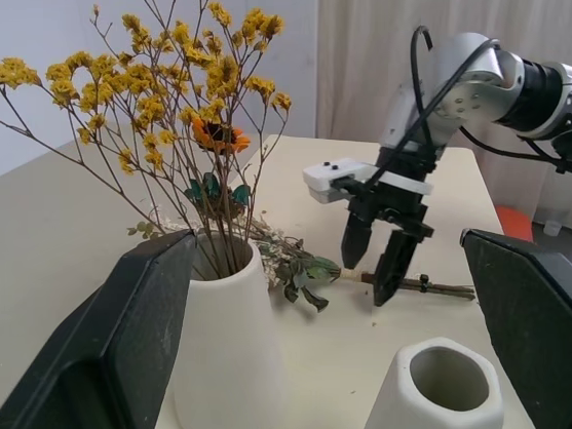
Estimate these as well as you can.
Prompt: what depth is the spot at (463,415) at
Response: 15.0 centimetres.

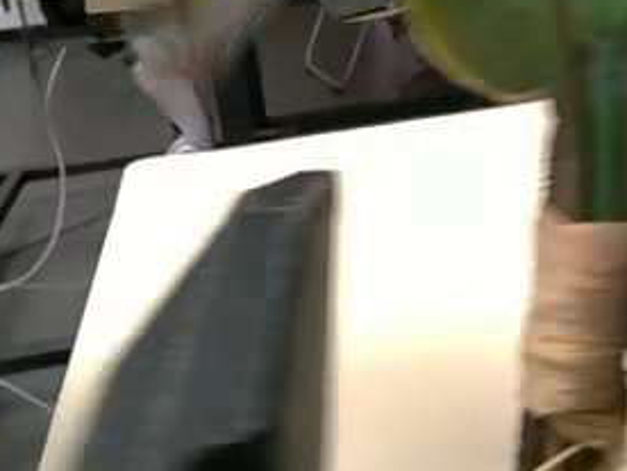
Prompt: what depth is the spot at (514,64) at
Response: 8.4 centimetres.

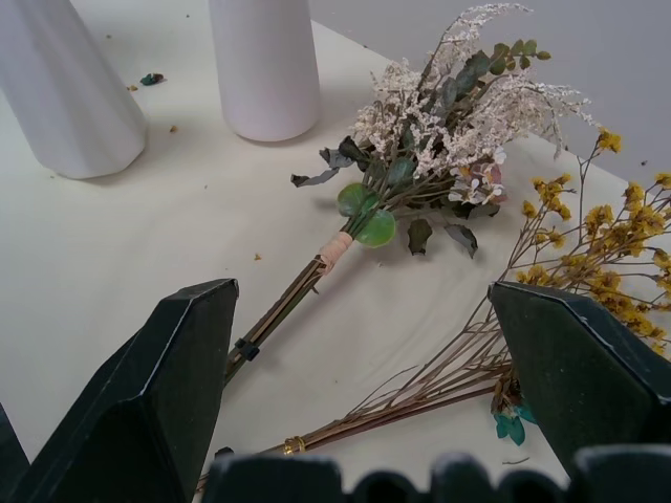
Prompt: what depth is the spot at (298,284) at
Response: 24.6 centimetres.

